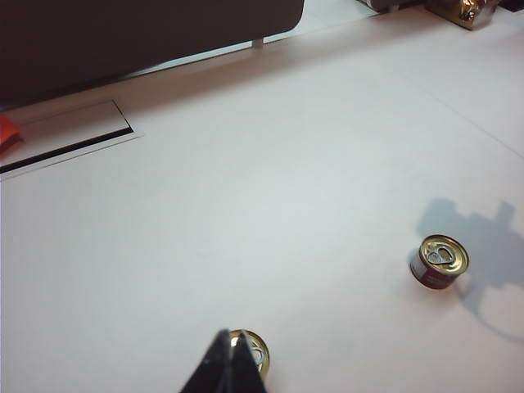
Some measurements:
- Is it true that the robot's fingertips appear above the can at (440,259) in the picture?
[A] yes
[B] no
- [B]
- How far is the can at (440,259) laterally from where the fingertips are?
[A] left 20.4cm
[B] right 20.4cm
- [B]
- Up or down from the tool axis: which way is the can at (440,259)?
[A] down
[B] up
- [A]
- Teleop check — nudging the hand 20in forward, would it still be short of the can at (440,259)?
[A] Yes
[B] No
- [B]
